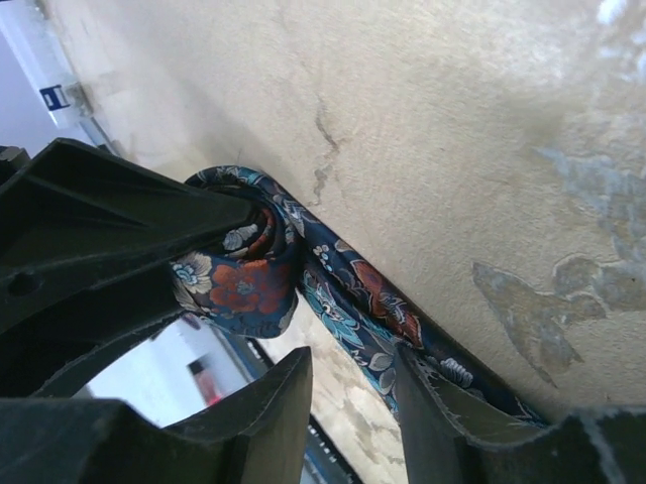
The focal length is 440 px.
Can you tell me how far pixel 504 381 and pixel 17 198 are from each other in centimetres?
17.0

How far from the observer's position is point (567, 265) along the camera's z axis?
0.265ft

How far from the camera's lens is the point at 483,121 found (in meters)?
0.083

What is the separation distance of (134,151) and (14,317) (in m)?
0.341

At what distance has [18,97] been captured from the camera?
0.720 meters

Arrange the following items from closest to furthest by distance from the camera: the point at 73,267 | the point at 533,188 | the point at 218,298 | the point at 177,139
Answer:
the point at 533,188, the point at 73,267, the point at 218,298, the point at 177,139

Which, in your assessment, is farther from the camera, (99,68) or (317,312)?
(99,68)

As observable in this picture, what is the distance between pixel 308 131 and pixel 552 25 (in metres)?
0.088

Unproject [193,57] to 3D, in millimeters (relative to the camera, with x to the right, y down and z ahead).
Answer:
(-57, -82, 200)

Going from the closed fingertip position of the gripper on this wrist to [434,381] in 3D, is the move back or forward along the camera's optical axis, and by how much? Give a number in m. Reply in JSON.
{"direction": "back", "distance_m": 0.042}

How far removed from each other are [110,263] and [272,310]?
2.36 inches

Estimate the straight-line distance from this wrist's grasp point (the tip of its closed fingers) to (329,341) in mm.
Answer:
77

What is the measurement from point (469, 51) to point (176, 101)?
0.211 meters

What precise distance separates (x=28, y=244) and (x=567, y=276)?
0.167 meters

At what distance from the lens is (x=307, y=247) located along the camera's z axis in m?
0.172

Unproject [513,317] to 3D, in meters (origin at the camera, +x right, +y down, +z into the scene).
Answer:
(0.045, 0.018, 0.100)

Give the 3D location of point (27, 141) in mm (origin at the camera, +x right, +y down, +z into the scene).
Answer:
(-489, -167, 764)

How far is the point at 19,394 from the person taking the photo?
0.160 meters

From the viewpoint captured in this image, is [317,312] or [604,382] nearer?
[604,382]

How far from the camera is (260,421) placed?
0.082 meters

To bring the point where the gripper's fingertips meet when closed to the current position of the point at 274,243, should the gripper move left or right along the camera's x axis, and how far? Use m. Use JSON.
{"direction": "left", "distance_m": 0.028}

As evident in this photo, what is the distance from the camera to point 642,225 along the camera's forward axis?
0.216ft

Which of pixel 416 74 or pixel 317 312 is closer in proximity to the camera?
pixel 416 74

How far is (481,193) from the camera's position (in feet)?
0.301

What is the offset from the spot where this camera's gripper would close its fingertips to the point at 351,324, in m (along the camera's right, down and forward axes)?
(0.001, -0.008, 0.012)

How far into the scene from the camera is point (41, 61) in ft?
1.760

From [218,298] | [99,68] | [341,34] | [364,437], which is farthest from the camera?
[99,68]
